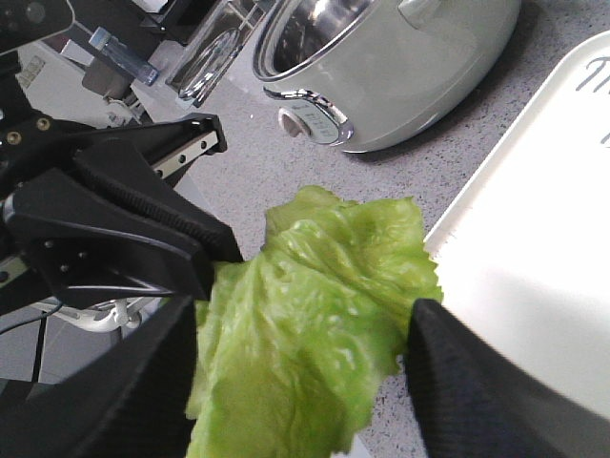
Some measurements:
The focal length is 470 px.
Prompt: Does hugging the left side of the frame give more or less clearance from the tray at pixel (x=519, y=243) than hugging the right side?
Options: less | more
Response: more

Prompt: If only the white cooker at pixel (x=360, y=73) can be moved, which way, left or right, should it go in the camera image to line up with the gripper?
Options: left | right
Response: left

